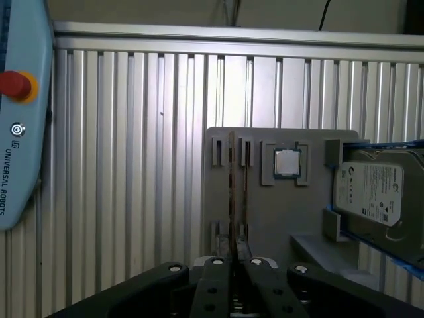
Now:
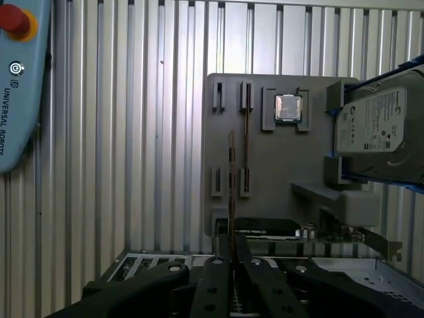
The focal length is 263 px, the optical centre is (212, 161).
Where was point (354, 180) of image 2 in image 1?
[353, 239]
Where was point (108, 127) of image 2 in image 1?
[109, 180]
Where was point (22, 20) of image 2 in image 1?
[23, 85]
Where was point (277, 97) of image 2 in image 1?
[277, 152]
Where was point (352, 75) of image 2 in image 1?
[351, 126]
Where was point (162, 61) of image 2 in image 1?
[162, 113]
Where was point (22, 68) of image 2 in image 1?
[23, 128]
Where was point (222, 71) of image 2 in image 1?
[222, 123]
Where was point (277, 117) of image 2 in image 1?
[276, 172]
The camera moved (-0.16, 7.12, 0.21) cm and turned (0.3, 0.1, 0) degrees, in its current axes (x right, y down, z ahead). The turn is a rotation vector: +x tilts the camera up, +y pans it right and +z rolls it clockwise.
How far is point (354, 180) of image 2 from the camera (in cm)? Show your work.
Same point in image 1: (353, 239)
Lens distortion: small
Without the rotation = (353, 239) rotated by (-0.3, -0.1, 0) degrees = (353, 240)
Shift in y = 240 - 180 = 60 px
Pixels from centre = 240 - 161 = 79 px
Depth = (focal length * move down - pixels from centre * move ahead) / shift = (263 * 7.12 - 79 * 0.21) / 60 = (1872.56 - 16.59) / 60 = 1855.97 / 60 = 30.9 cm
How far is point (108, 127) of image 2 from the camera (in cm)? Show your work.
Same point in image 1: (109, 180)
Lens distortion: small
Without the rotation = (109, 180) rotated by (-0.3, -0.1, 0) degrees = (108, 181)
Shift in y = 181 - 127 = 54 px
Pixels from centre = 181 - 161 = 20 px
Depth = (focal length * move down - pixels from centre * move ahead) / shift = (263 * 7.12 - 20 * 0.21) / 54 = (1872.56 - 4.2) / 54 = 1868.36 / 54 = 34.6 cm
